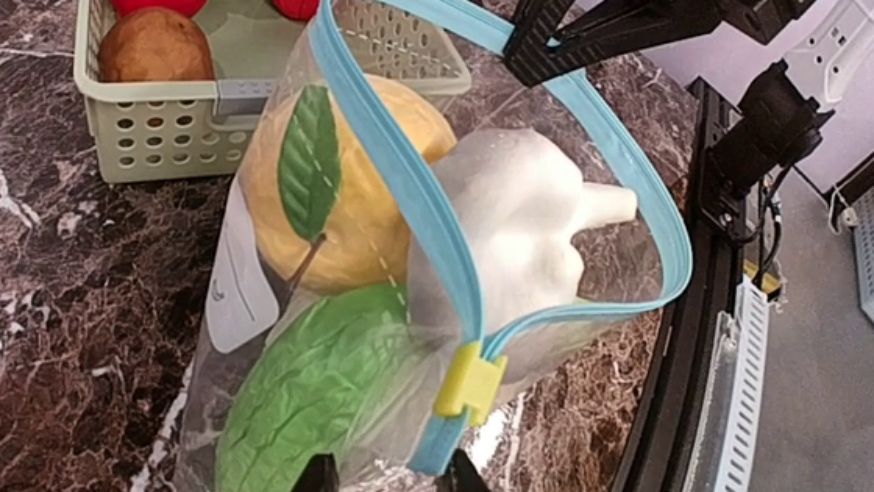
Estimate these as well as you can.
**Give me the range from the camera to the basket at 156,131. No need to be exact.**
246 millimetres.

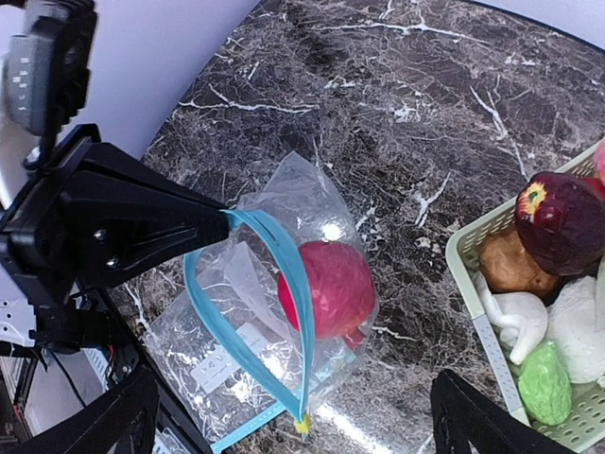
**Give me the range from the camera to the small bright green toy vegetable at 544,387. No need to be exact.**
151 millimetres.

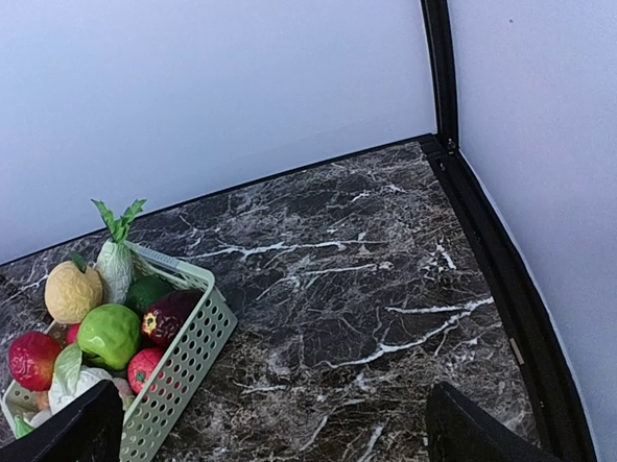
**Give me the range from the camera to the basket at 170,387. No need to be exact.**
329 millimetres.

